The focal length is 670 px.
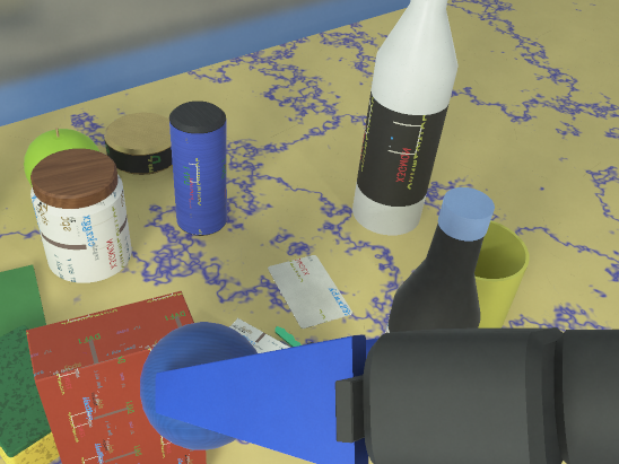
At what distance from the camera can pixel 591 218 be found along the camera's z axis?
773 mm

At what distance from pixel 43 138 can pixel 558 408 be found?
0.607m

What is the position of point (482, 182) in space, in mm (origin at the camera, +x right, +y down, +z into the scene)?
(208, -60, 809)

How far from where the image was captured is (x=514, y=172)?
32.68 inches

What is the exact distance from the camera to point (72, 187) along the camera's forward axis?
1.885 feet

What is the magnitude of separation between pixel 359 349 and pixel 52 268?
1.560 feet

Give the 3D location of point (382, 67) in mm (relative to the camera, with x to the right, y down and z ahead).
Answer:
(66, -150, 615)

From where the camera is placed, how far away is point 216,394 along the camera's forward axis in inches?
10.09

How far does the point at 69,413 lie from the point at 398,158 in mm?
394

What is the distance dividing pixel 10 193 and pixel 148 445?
401 mm

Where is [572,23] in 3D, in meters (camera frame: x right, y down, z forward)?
(0.457, -0.363, 1.180)

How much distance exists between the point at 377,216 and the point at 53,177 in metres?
0.323

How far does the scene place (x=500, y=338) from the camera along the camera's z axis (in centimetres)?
20.8

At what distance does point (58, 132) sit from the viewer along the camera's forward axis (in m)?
0.683

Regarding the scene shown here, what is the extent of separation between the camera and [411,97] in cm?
61.3

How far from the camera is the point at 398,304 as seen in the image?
0.454 m

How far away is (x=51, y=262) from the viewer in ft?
2.054
